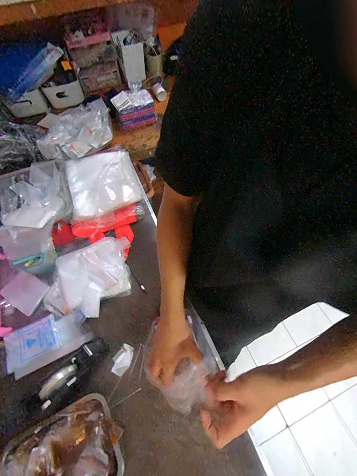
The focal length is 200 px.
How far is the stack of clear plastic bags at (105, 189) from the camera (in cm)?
82.1
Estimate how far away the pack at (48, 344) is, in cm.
59.0
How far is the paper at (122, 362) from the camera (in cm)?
56.6
